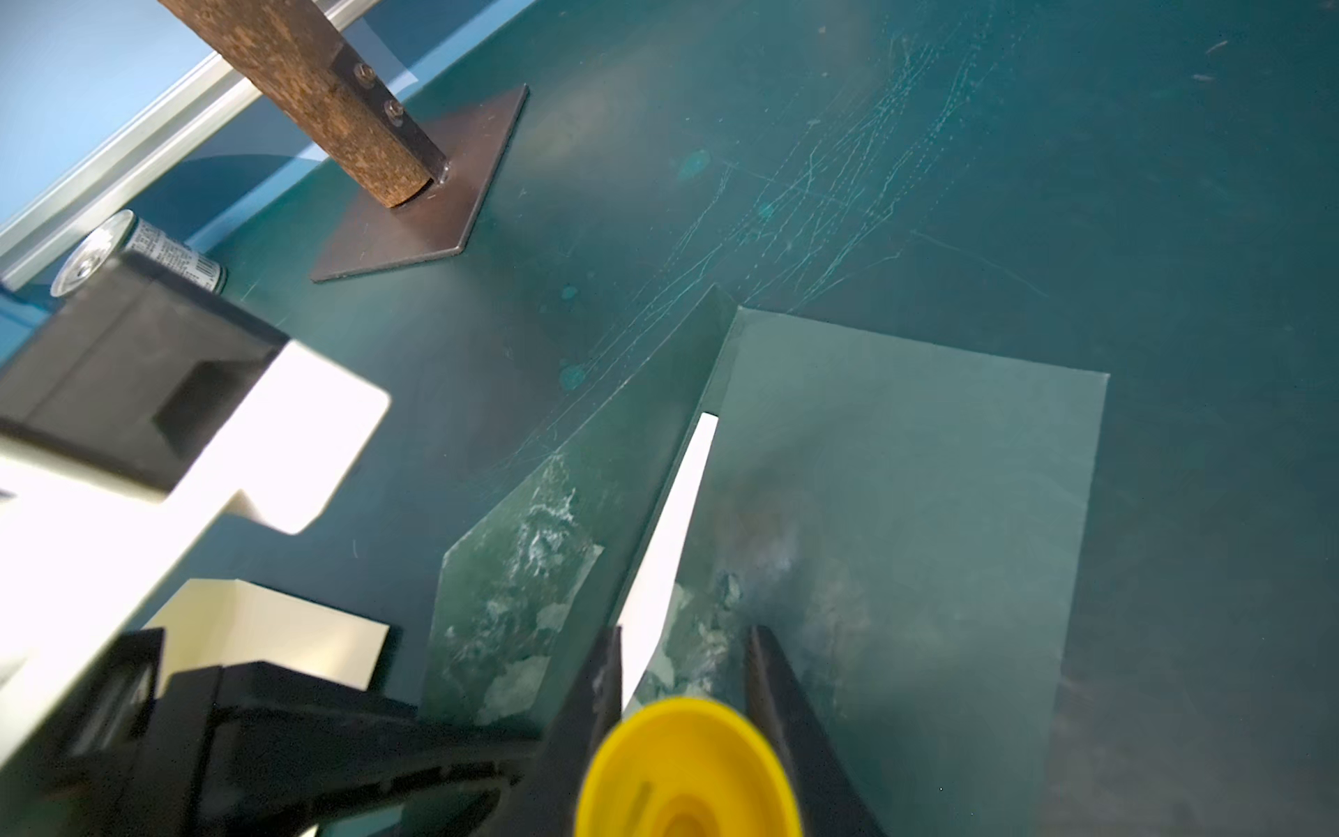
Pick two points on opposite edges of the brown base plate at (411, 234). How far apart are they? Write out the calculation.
Real size ≈ 16.0 cm
Edge pixels: (358, 274), (520, 108)
Size in the image = sqrt((520 - 358)^2 + (274 - 108)^2) = 232 px
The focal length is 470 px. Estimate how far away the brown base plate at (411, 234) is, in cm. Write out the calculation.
Distance = focal length * real size / size in the image = 470 * 16.0 / 232 = 32.4 cm
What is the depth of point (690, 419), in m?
0.184
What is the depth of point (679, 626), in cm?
15.2
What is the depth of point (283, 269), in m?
0.384
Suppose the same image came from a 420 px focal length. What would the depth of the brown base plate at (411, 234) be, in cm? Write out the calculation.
Distance = focal length * real size / size in the image = 420 * 16.0 / 232 = 29.0 cm
